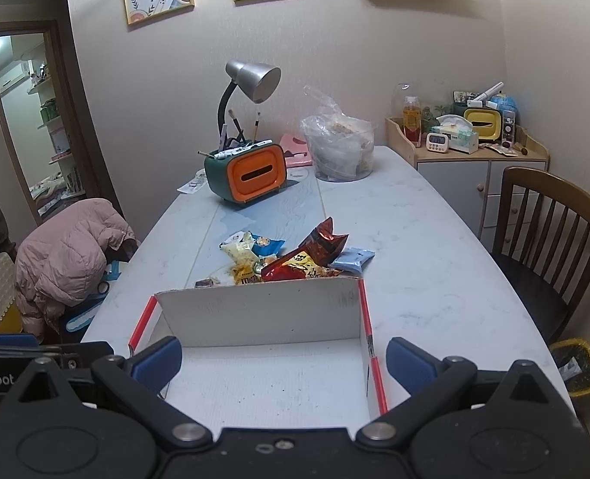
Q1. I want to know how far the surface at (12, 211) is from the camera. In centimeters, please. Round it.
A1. 152 centimeters.

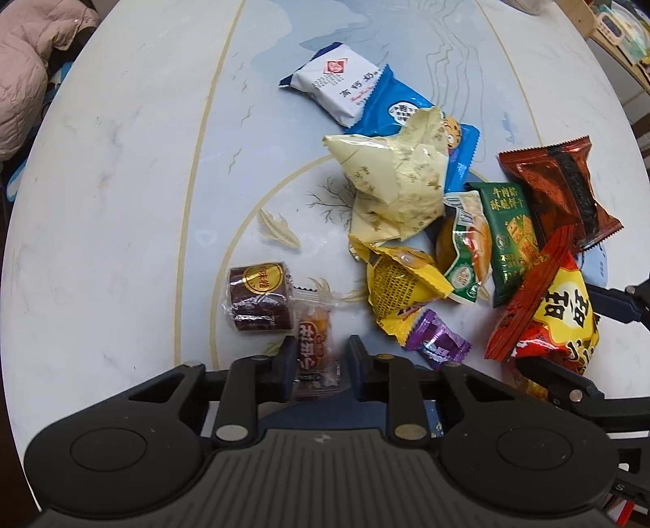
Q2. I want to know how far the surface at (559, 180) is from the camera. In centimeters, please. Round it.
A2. 16 centimeters.

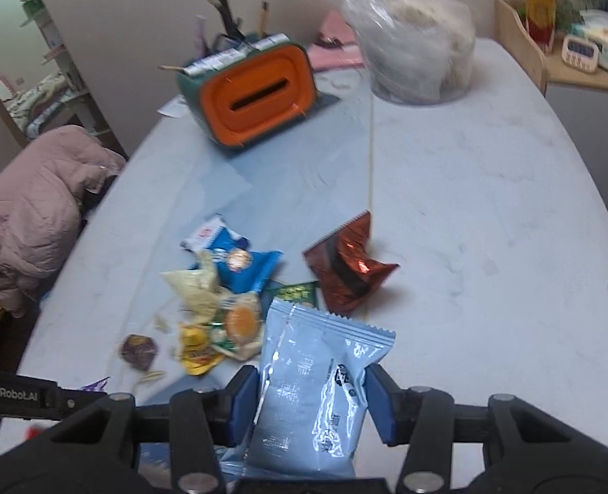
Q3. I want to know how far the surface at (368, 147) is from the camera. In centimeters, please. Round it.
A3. 54 centimeters.

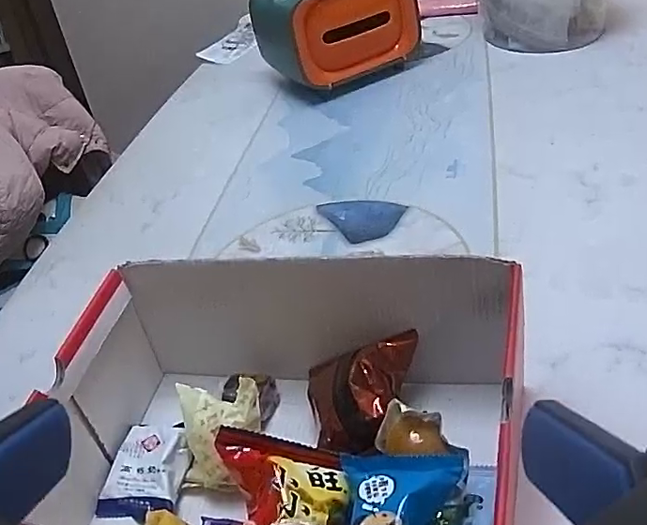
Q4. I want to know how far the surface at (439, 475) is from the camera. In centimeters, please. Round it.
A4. 34 centimeters.

